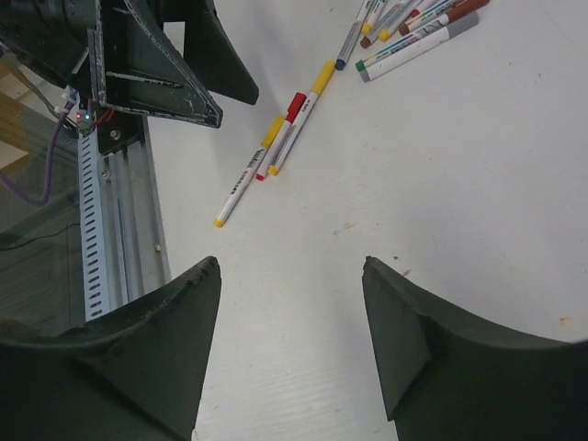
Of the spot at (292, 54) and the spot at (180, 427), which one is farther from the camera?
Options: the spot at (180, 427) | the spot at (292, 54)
the spot at (292, 54)
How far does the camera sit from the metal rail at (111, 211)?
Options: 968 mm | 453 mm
453 mm
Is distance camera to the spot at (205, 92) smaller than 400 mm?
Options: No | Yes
Yes
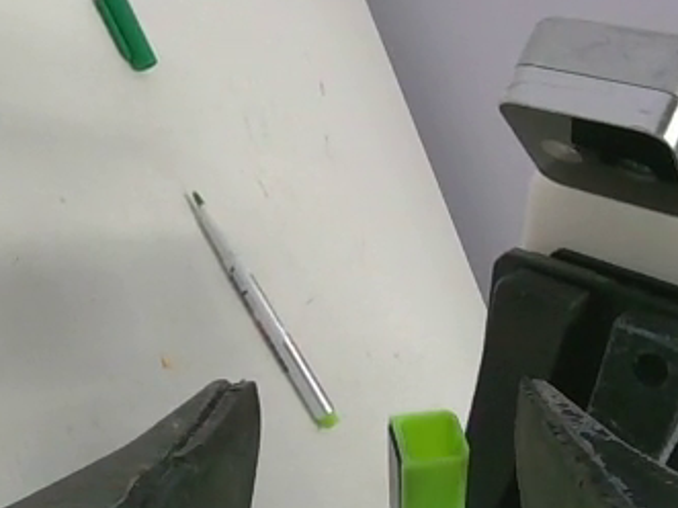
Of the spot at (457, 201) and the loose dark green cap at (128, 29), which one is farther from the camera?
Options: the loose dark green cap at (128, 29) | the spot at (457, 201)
the spot at (457, 201)
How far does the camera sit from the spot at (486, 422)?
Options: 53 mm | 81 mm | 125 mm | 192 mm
192 mm
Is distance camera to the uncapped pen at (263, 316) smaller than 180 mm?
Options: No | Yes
No
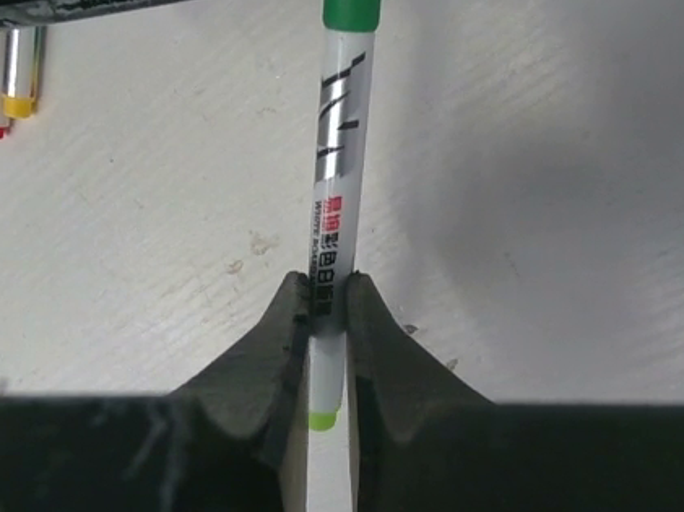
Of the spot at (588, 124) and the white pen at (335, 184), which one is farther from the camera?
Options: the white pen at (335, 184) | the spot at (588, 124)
the spot at (588, 124)
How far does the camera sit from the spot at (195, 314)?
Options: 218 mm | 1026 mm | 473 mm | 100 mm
218 mm
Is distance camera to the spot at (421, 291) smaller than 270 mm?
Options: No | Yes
Yes
